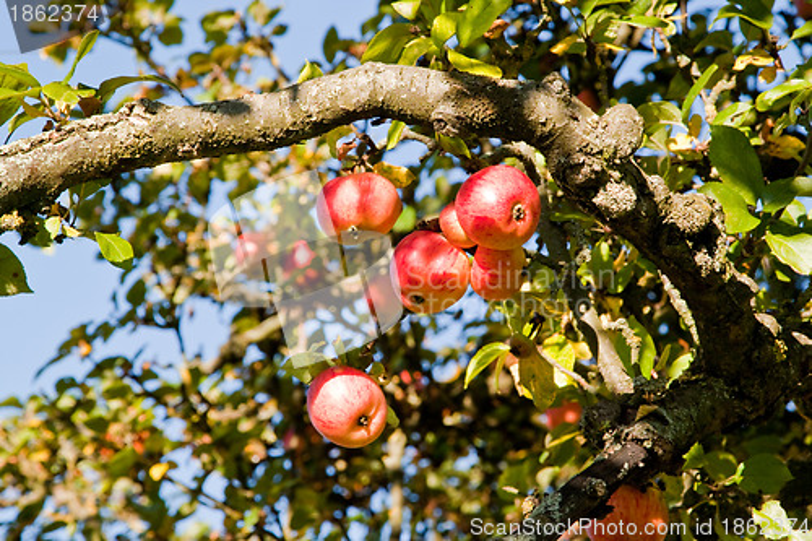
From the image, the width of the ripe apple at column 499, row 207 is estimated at 6.7 cm.
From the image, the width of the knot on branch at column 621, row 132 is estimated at 4.3 cm.
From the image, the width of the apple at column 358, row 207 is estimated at 7.1 cm.
